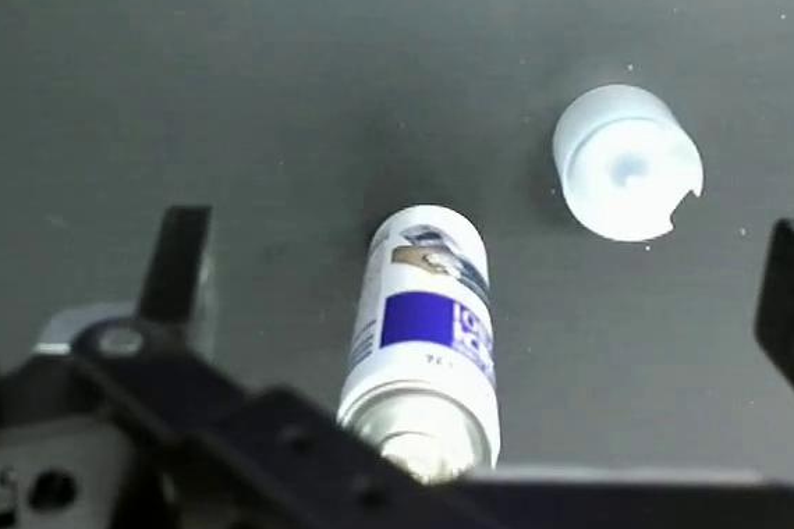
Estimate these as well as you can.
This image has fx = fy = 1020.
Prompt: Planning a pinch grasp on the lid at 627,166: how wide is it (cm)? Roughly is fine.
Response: Approx. 6 cm

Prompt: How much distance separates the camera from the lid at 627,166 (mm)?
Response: Approx. 449 mm

